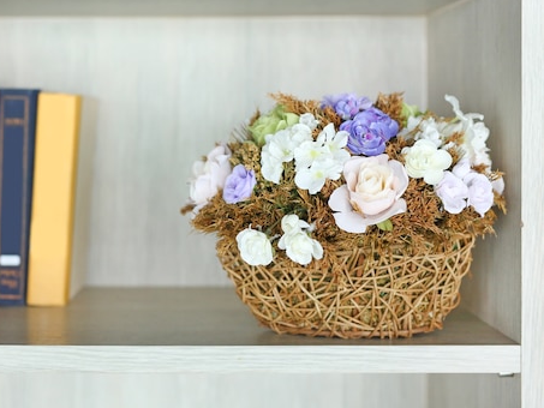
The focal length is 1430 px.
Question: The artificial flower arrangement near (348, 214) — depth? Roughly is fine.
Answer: The camera sees the artificial flower arrangement near (348, 214) at a depth of 1.29 m.

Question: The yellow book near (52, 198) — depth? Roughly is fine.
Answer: The camera sees the yellow book near (52, 198) at a depth of 1.50 m.

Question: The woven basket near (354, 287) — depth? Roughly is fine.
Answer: The camera sees the woven basket near (354, 287) at a depth of 1.33 m.

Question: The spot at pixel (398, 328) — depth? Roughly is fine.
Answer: The camera sees the spot at pixel (398, 328) at a depth of 1.35 m.

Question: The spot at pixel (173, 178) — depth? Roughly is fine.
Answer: The camera sees the spot at pixel (173, 178) at a depth of 1.65 m.

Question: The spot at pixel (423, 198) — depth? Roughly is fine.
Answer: The camera sees the spot at pixel (423, 198) at a depth of 1.29 m.

